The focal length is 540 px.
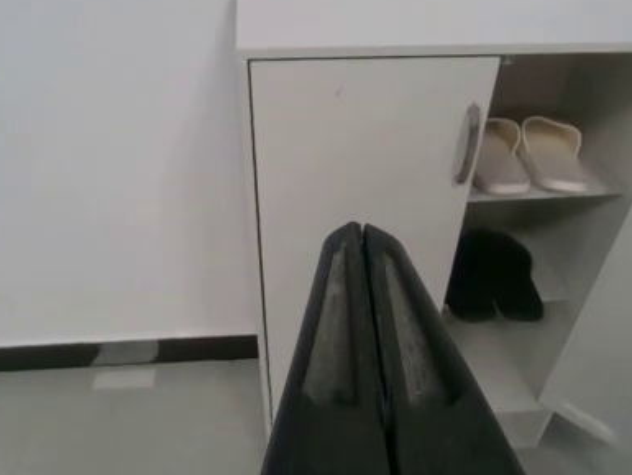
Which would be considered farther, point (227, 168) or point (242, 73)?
point (227, 168)

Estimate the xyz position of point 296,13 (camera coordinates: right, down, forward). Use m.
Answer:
(-0.023, -0.256, 0.629)

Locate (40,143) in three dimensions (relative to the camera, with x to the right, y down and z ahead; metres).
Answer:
(-0.434, -0.147, 0.850)

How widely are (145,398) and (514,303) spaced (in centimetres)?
75.1

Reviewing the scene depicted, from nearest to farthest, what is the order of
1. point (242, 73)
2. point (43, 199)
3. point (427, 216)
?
point (242, 73) → point (427, 216) → point (43, 199)

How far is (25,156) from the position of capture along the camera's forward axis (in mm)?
859

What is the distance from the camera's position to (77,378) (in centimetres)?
112.5

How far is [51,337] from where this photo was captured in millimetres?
1101

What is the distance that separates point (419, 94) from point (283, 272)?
0.293 meters

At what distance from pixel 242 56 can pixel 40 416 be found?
897 millimetres

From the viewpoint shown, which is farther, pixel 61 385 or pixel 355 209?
pixel 61 385

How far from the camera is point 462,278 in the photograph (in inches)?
34.18

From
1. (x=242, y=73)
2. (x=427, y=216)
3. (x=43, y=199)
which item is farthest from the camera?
(x=43, y=199)

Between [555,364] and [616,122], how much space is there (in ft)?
1.329

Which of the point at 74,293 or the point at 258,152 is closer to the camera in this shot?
the point at 258,152

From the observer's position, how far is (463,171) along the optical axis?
2.116 feet

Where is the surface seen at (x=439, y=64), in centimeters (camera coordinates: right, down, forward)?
(12.8, -17.9, 56.6)

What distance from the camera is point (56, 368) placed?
114.3cm

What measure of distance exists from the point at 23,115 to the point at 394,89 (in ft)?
1.906

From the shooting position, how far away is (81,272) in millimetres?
1008

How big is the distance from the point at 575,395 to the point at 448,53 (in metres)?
0.656

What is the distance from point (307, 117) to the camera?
58.4cm

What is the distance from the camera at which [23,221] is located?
0.929 m
